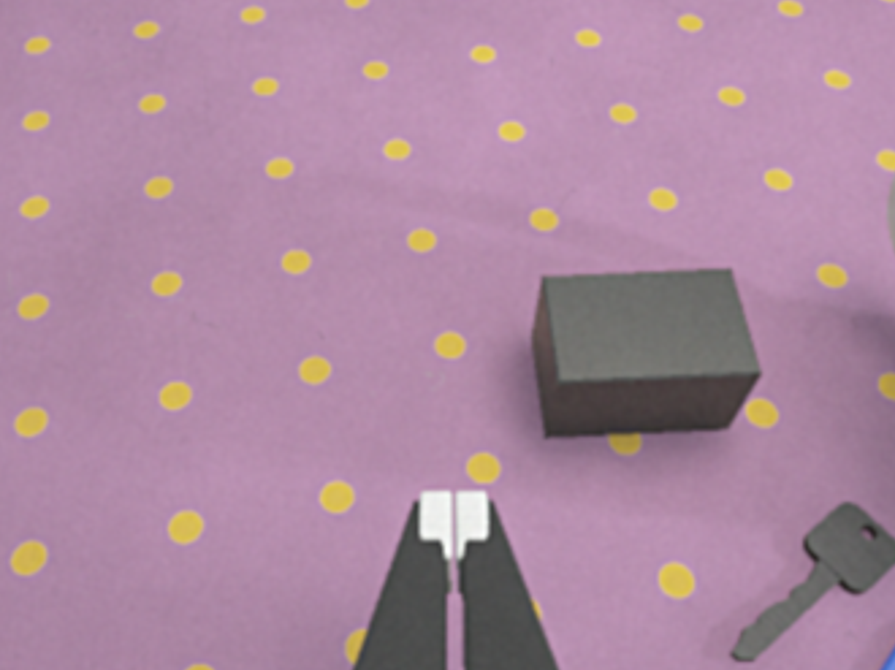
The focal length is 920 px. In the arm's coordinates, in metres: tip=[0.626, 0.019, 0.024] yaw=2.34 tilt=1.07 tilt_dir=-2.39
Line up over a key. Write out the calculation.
Key: at (831, 565)
Where the gripper would land if it went straight down: (447, 595)
Gap right in the picture ≈ 0.093 m
Gap up in the picture ≈ 0.008 m
Picture right, in the arm's axes = (cos(yaw), sin(yaw)) = (cos(2.34), sin(2.34)) = (-0.696, 0.718)
Picture up, in the arm's axes = (-sin(yaw), cos(yaw)) = (-0.718, -0.696)
Move = gap right * picture right + gap up * picture up = 0.093 * (-0.696, 0.718) + 0.008 * (-0.718, -0.696) = (-0.070, 0.061) m
Goal = tip + move = (0.626, 0.019) + (-0.070, 0.061) = (0.556, 0.080) m
Distance to move = sqrt((-0.070)^2 + 0.061^2) = 0.093 m
Lined up before the move (within 0.02 m)? 0.093 >= 0.02, so no
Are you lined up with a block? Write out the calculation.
Block: at (641, 353)
Where the gripper would land if it went straight down: (447, 595)
Gap right in the picture ≈ 0.047 m
Gap up in the picture ≈ 0.051 m
Picture right, in the arm's axes = (cos(yaw), sin(yaw)) = (cos(2.34), sin(2.34)) = (-0.696, 0.718)
Picture up, in the arm's axes = (-sin(yaw), cos(yaw)) = (-0.718, -0.696)
Move = gap right * picture right + gap up * picture up = 0.047 * (-0.696, 0.718) + 0.051 * (-0.718, -0.696) = (-0.069, -0.002) m
Goal = tip + move = (0.626, 0.019) + (-0.069, -0.002) = (0.557, 0.017) m
Distance to move = sqrt((-0.069)^2 + (-0.002)^2) = 0.069 m
Lined up (within 0.02 m)? 0.069 >= 0.02, so no
